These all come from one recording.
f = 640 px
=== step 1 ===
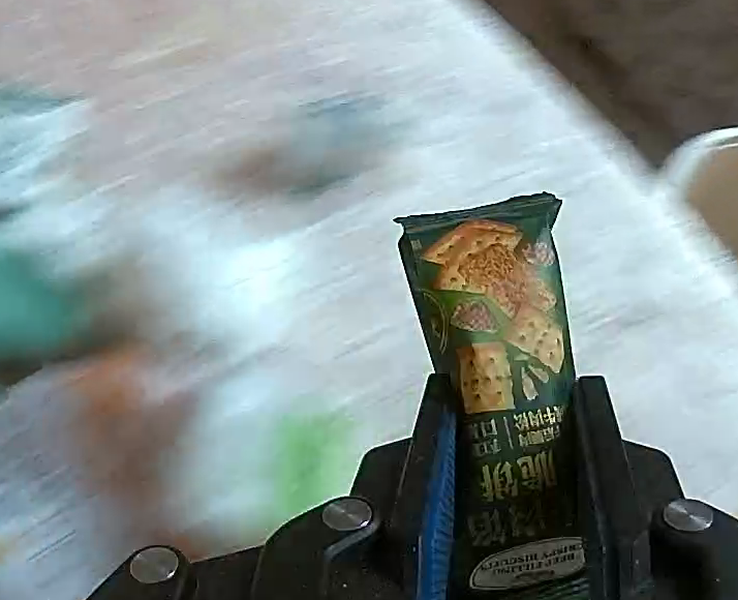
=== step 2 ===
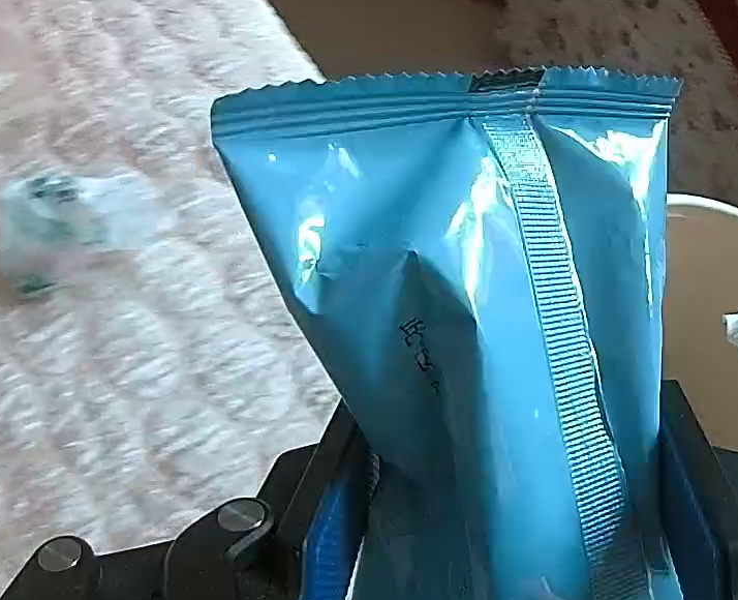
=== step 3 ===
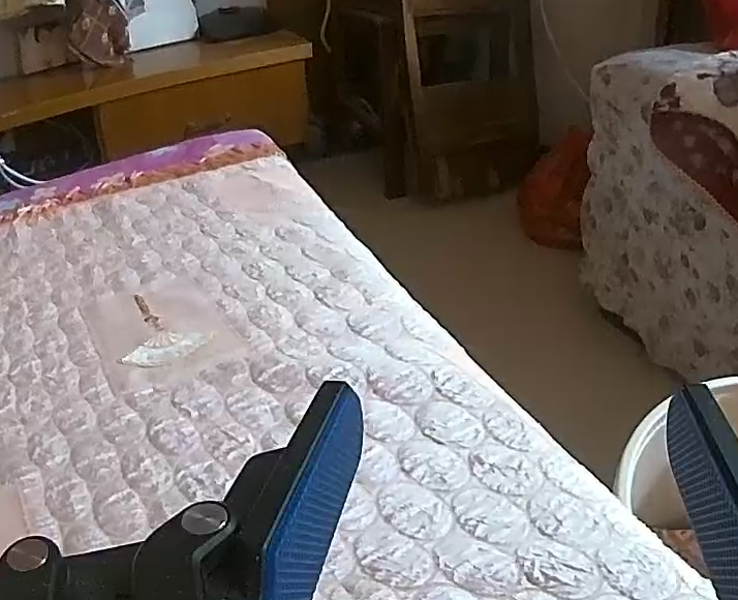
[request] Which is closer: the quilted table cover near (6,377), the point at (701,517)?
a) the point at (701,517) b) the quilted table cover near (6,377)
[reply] a) the point at (701,517)
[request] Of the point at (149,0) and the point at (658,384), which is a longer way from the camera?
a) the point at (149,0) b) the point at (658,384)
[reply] a) the point at (149,0)
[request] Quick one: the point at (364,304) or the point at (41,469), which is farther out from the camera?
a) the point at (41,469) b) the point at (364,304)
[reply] b) the point at (364,304)
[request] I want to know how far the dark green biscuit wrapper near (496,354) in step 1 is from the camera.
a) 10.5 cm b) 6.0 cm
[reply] a) 10.5 cm
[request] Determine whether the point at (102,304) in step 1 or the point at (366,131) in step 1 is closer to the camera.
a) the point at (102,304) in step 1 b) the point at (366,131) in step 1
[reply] a) the point at (102,304) in step 1
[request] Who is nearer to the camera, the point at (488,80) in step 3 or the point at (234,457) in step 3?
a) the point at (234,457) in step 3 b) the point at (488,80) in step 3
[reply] a) the point at (234,457) in step 3
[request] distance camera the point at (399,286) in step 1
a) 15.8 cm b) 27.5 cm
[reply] b) 27.5 cm
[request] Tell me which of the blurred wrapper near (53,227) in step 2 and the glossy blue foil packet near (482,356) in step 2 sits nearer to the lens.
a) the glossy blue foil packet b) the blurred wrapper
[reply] a) the glossy blue foil packet
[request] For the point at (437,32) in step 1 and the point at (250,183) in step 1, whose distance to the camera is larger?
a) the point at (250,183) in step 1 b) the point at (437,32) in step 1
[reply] b) the point at (437,32) in step 1
